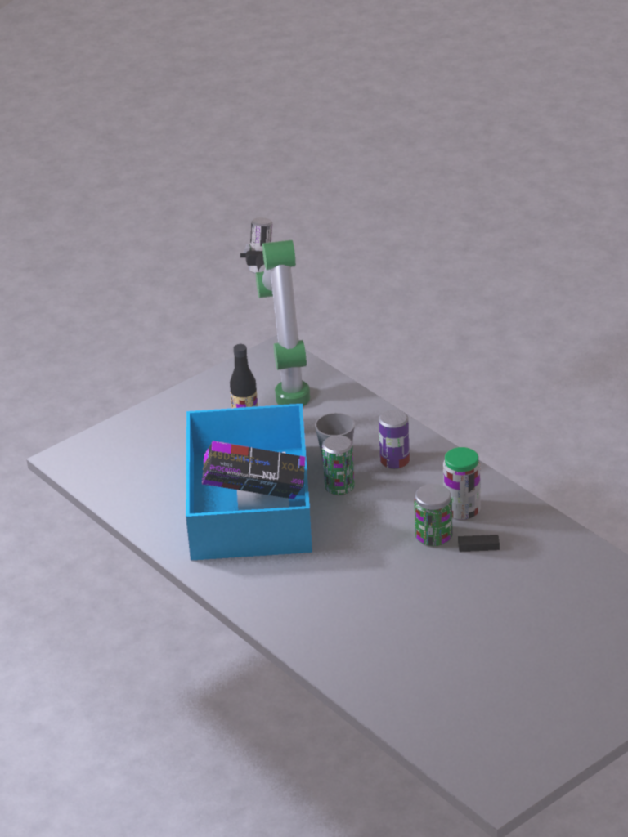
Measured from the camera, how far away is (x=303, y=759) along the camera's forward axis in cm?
516.2

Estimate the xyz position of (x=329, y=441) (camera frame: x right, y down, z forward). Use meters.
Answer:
(0.033, 0.051, 4.708)

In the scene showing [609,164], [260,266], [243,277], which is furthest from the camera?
[609,164]

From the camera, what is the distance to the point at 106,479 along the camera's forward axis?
4.839 m

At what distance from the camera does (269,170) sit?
7.497 m

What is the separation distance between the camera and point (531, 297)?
6762 millimetres

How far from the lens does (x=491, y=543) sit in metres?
4.561

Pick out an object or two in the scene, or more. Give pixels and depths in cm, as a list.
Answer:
- can (394, 439): 476.5 cm
- jar (463, 481): 459.3 cm

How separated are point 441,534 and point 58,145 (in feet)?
11.745

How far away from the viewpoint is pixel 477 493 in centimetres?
463.1

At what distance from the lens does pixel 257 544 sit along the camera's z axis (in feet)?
15.013

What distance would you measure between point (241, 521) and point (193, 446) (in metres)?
0.394

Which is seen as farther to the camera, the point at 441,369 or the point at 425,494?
the point at 441,369

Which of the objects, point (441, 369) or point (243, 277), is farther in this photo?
point (243, 277)

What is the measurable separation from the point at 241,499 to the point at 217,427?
0.270m

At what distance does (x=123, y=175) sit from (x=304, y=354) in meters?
2.735

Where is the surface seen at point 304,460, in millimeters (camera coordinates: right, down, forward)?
(-20, 89, 4584)

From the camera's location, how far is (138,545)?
4.642 meters
